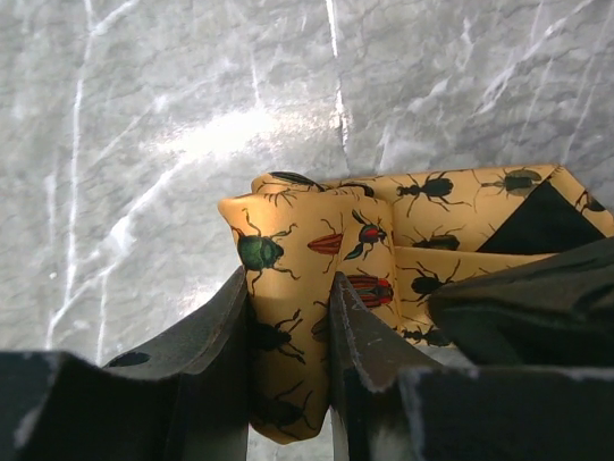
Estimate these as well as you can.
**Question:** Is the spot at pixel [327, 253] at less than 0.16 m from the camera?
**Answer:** yep

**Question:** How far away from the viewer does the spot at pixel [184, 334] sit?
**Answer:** around 0.089 m

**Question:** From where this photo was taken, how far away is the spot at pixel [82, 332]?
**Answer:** around 0.233 m

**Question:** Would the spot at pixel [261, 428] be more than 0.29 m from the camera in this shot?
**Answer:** nope

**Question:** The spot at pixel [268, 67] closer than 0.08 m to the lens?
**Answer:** nope

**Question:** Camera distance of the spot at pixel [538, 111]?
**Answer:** around 0.174 m

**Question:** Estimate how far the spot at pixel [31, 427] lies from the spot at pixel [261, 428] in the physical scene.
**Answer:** around 0.093 m

